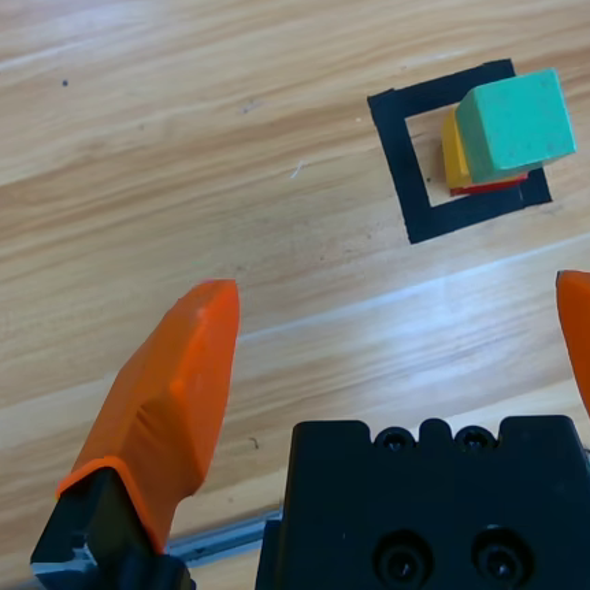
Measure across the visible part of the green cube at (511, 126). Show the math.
Actual size ~ 5.2 cm
Edge pixels: (463, 139), (566, 113)
Size in pixels = sqrt((566 - 463)**2 + (139 - 113)**2) = 106 px
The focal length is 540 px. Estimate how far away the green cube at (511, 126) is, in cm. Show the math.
Depth = focal length * actual size / size in pixels = 540 * 5.2 / 106 = 26.5 cm
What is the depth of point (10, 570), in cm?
34.3
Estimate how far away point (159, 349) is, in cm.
10.3
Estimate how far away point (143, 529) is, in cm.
8.5
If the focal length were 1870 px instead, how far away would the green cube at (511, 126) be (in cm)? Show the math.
Depth = focal length * actual size / size in pixels = 1870 * 5.2 / 106 = 91.7 cm
